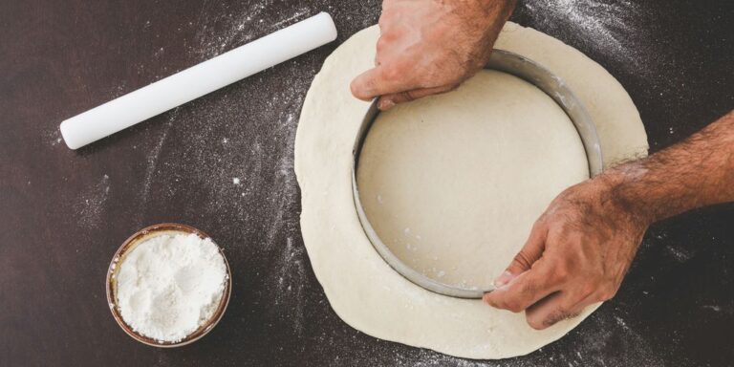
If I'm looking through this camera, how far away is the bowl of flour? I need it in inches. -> 31.2 inches.
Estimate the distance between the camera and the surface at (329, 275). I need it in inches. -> 33.0 inches.
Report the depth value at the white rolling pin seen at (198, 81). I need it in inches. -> 33.9 inches.
